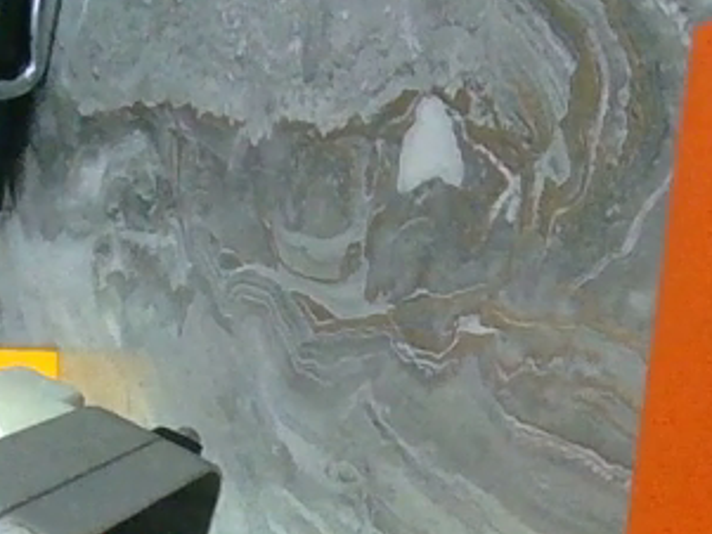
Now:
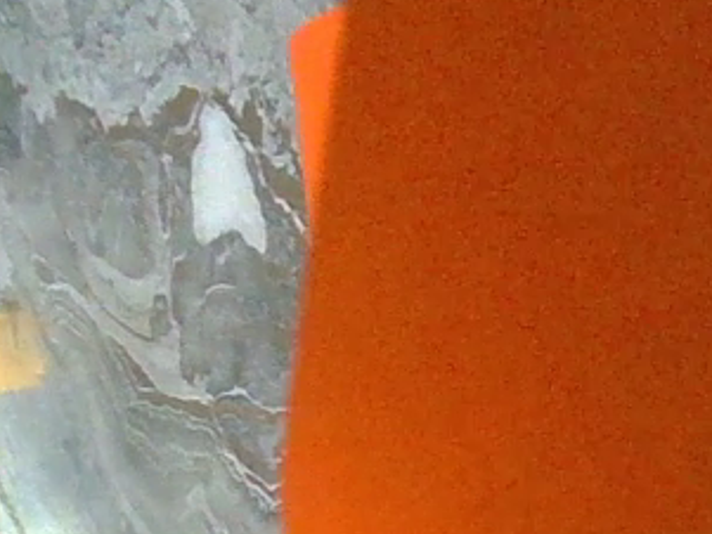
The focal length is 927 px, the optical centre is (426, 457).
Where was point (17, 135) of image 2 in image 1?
[225, 160]
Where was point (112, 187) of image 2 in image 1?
[321, 175]
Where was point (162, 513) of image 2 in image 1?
[321, 421]
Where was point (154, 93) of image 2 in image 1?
[377, 99]
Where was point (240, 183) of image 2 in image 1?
[445, 143]
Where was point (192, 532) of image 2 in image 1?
[352, 424]
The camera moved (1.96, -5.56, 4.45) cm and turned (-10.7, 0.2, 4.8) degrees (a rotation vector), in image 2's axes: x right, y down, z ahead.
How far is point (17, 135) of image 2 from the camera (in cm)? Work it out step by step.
In image 1: (225, 160)
Lens distortion: small
Corrected for the turn = (225, 160) rotated by (10.7, -0.2, -4.8) degrees = (171, -25)
Disparity in y = -25 − 135 = -160 px
Pixels from centre = -25 − 457 = -482 px
Depth = (focal length × move down − pixels from centre × move ahead) ÷ disparity = (927 × (-5.56) − (-482) × 4.45) ÷ (-160) = (-5154.12 − (-2144.9)) ÷ (-160) = -3009.22 ÷ (-160) = 18.8 cm
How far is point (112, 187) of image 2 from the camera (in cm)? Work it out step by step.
In image 1: (321, 175)
Lens distortion: small
Corrected for the turn = (321, 175) rotated by (10.7, -0.2, -4.8) degrees = (277, -17)
Disparity in y = -17 − 187 = -204 px
Pixels from centre = -17 − 457 = -474 px
Depth = (focal length × move down − pixels from centre × move ahead) ÷ disparity = (927 × (-5.56) − (-474) × 4.45) ÷ (-204) = (-5154.12 − (-2109.3)) ÷ (-204) = -3044.82 ÷ (-204) = 14.9 cm
